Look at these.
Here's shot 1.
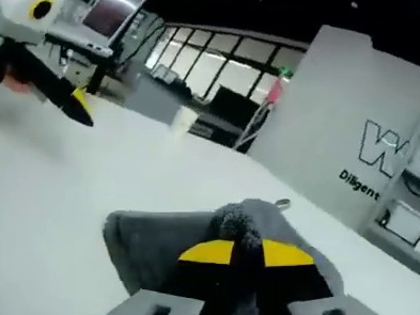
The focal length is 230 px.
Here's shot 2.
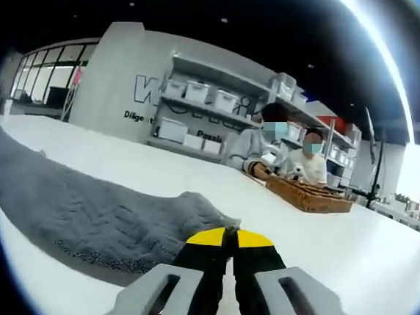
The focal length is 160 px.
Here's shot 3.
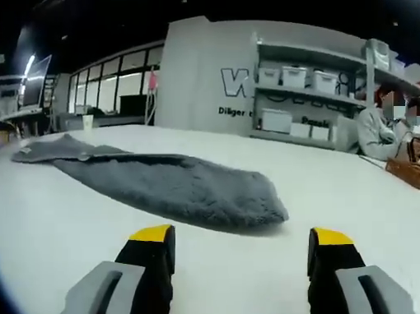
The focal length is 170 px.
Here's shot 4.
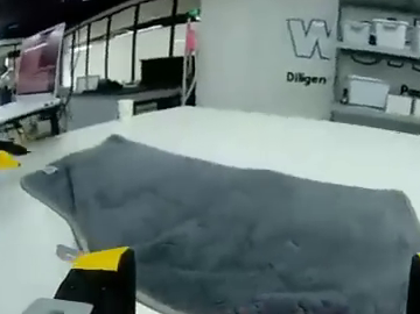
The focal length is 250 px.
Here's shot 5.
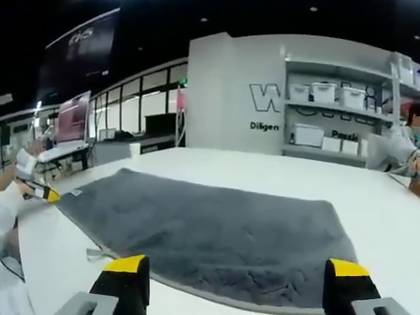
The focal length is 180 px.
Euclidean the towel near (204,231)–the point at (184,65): 4.3 m
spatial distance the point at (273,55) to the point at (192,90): 1.5 m
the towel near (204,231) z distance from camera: 0.3 m
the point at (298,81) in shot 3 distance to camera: 1.6 m
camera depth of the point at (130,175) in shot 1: 0.3 m
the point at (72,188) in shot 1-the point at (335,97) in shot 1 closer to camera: The point at (72,188) in shot 1
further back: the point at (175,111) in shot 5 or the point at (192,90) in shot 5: The point at (175,111) in shot 5
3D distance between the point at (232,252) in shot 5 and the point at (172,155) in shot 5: 0.9 m
